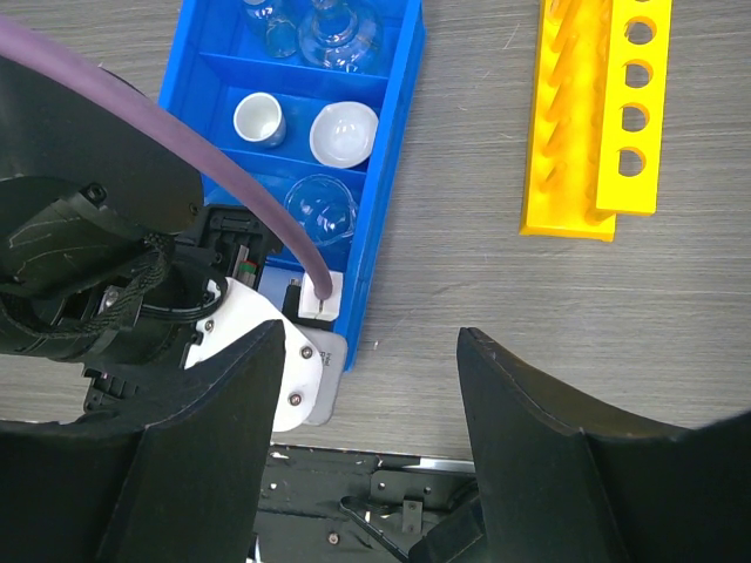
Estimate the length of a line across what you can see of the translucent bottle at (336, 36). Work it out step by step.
Real size ~ 7.2 cm
Endpoints: (298, 36), (381, 36)
Apparent size = 381 - 298 = 83 px
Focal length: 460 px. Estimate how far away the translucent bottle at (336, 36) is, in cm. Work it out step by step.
Depth = focal length * real size / apparent size = 460 * 7.2 / 83 = 39.9 cm
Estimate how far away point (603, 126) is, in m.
0.32
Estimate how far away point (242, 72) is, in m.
0.42
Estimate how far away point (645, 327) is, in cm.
38.9
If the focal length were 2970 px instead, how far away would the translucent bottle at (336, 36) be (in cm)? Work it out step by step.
Depth = focal length * real size / apparent size = 2970 * 7.2 / 83 = 257.6 cm
